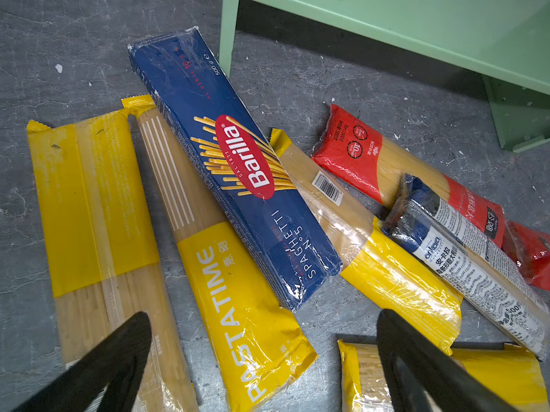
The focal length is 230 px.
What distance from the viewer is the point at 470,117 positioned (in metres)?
0.42

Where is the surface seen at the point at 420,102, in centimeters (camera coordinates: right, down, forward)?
(24.0, -16.2, 38.8)

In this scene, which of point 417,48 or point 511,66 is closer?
point 417,48

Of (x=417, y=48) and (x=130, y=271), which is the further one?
(x=417, y=48)

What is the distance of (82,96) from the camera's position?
0.23 meters

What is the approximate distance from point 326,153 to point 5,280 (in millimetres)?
327

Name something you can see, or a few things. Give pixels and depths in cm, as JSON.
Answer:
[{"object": "long spaghetti box", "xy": [238, 170], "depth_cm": 20.8}]

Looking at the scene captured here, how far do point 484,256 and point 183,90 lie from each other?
0.38 metres

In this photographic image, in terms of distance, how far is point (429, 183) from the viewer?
309mm

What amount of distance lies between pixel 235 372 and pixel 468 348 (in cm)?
29.9

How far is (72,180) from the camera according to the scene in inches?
7.56

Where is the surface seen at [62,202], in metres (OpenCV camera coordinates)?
(-0.182, -0.003, 0.187)

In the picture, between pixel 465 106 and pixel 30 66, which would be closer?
pixel 30 66

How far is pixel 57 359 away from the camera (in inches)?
7.41

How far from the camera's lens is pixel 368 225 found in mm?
266

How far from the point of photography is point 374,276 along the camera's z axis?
10.27 inches

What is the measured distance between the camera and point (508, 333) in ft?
1.02

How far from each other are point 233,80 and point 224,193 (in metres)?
0.17
